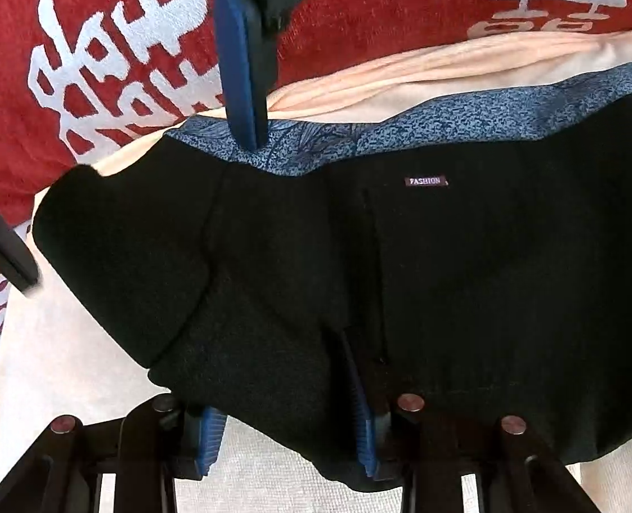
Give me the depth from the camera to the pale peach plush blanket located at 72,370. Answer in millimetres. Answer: About 198 millimetres.
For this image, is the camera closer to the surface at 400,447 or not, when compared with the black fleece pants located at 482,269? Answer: Yes.
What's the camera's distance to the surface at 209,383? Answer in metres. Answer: About 0.079 metres.
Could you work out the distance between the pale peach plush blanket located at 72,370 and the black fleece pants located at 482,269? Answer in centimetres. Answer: About 26.8 centimetres.
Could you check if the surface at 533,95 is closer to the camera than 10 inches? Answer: Yes.
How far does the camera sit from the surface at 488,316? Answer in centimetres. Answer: About 12.1 centimetres.
